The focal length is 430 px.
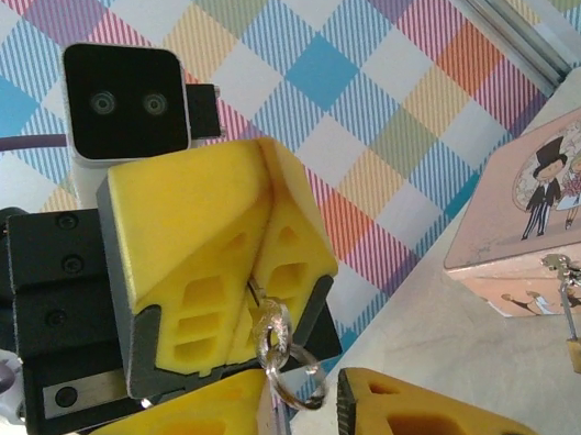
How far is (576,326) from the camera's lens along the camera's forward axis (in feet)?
1.180

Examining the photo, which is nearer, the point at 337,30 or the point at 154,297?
the point at 154,297

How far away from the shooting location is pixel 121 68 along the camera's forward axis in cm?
15.8

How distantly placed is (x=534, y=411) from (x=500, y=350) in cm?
7.7

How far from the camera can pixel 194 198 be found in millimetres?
85

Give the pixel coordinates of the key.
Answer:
(276, 343)

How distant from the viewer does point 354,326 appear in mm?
751

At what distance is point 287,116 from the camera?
690mm

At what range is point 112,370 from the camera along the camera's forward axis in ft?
0.438

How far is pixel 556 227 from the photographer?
33.1 cm

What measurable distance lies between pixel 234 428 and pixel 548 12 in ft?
2.493

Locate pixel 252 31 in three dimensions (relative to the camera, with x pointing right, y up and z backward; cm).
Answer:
(-5.9, 28.5, -66.8)

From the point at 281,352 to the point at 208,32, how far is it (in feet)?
2.175

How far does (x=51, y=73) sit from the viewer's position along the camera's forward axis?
2.127ft

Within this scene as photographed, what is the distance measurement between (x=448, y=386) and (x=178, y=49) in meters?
0.588

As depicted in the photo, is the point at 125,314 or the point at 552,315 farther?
the point at 552,315

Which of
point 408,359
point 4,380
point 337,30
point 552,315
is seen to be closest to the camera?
point 4,380

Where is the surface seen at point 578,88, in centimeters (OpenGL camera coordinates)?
(40.7, 18.2, -60.2)
